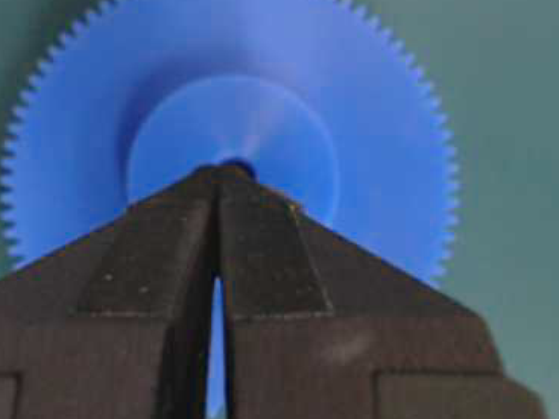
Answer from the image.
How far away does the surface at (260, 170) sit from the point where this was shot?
25.6cm.
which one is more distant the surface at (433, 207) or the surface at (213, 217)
The surface at (433, 207).
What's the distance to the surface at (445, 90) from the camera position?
27.6cm.
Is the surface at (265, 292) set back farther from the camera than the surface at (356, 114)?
No.
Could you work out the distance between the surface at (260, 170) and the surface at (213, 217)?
11.2cm.
